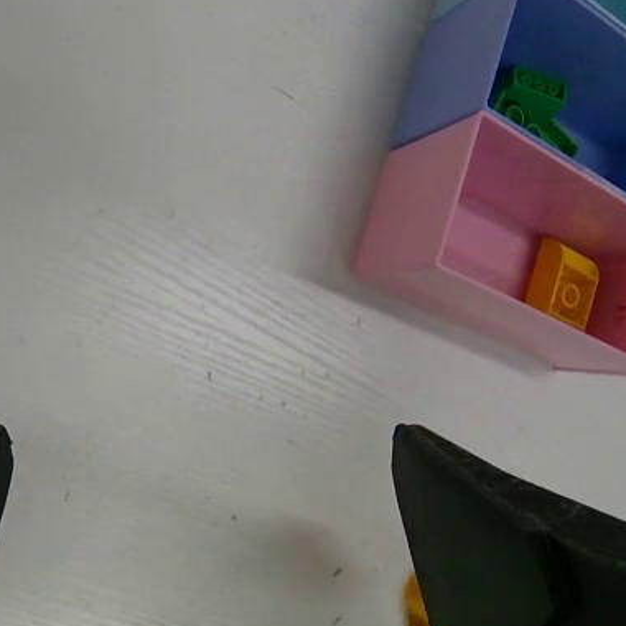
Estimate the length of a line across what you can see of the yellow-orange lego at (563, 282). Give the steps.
True span ≈ 3.9 cm
Endpoints: (532, 273), (595, 292)
Span in pixels = √((595 − 532)² + (292 − 273)²) = 66 px
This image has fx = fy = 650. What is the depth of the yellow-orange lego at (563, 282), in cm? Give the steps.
Depth = focal length × true span ÷ span in pixels = 650 × 3.9 ÷ 66 = 38.4 cm
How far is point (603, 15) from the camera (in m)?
0.305
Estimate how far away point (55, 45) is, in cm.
28.5
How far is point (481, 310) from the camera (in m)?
0.322
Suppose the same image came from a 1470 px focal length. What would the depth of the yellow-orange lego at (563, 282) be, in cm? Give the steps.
Depth = focal length × true span ÷ span in pixels = 1470 × 3.9 ÷ 66 = 86.9 cm
